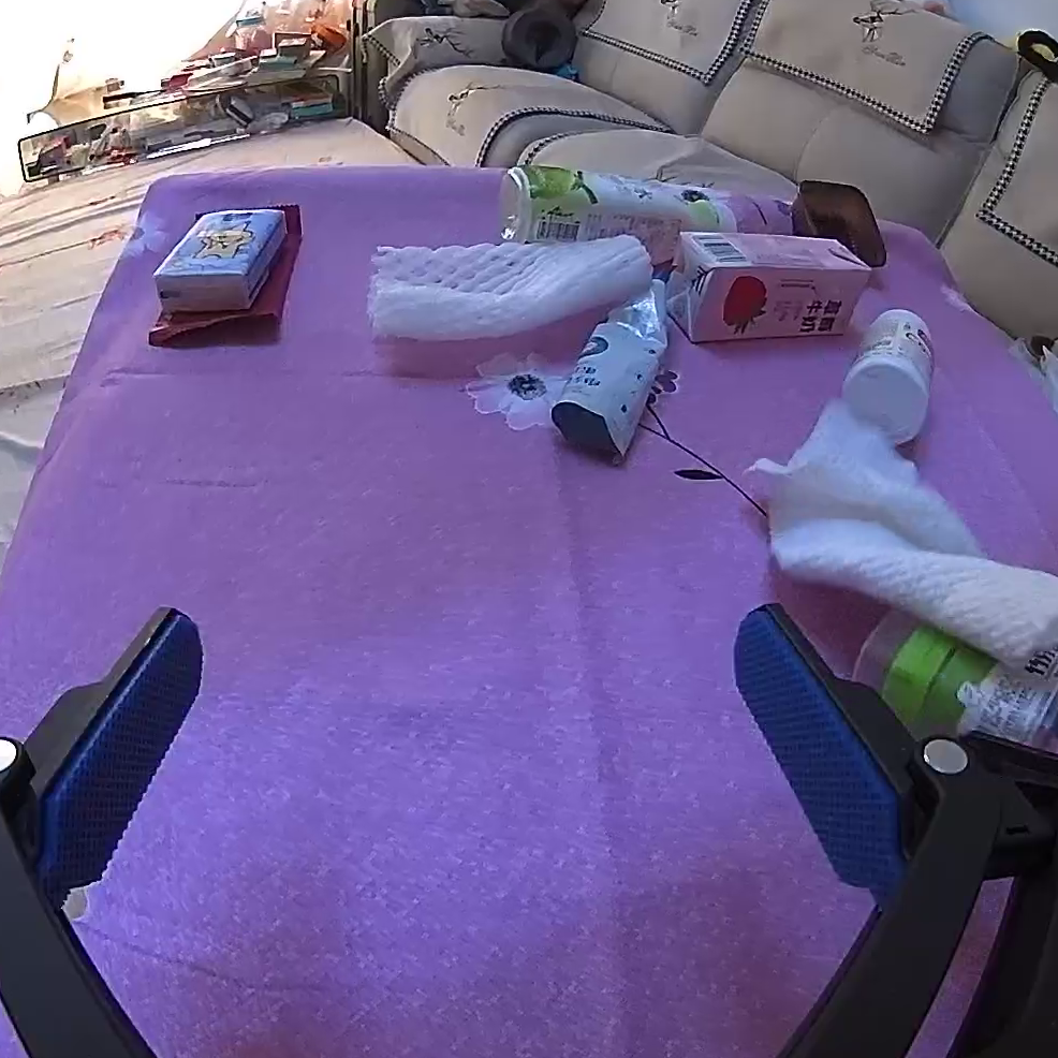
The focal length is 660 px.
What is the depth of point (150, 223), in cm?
38.4
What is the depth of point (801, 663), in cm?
8.8
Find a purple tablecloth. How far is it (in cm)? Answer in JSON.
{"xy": [466, 588], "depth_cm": 21.9}
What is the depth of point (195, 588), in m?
0.211
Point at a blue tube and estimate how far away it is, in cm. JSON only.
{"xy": [611, 379], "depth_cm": 27.1}
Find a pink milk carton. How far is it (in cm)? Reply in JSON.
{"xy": [772, 288], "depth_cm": 32.2}
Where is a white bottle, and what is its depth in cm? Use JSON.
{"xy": [890, 373], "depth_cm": 25.9}
